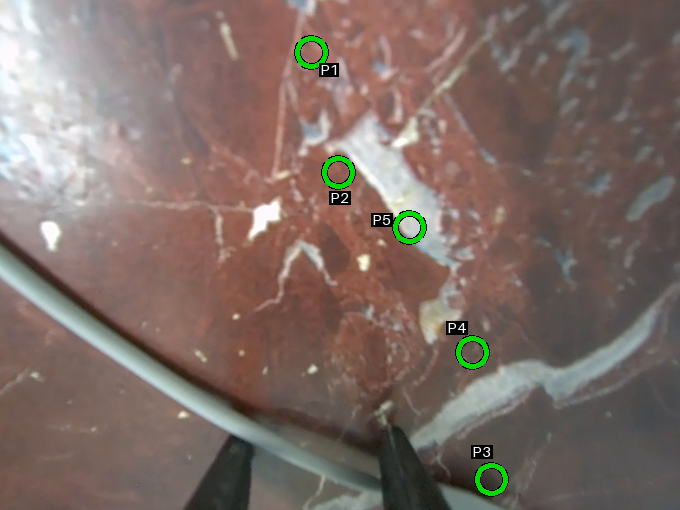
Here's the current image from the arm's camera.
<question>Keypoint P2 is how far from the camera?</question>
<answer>About 6.9cm</answer>
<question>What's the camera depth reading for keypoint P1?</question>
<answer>About 6.0cm</answer>
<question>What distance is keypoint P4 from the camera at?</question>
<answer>About 9.2cm</answer>
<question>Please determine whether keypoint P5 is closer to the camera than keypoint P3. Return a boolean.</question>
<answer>True</answer>
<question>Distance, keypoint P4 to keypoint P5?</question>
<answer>About 3.5cm</answer>
